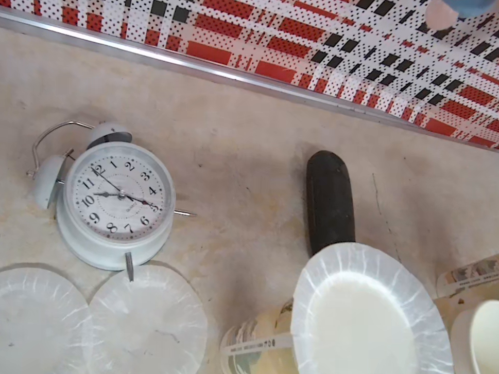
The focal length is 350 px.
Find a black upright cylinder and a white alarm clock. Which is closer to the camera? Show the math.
Black upright cylinder: at (330, 196), depth: about 44.3 cm
White alarm clock: at (118, 200), depth: about 33.1 cm
Compare the depths: 33.1 < 44.3
Closer: white alarm clock
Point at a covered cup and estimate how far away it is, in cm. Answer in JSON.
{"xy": [259, 361], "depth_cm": 26.2}
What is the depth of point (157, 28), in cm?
49.2
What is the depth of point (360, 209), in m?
0.501
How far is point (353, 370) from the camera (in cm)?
20.7
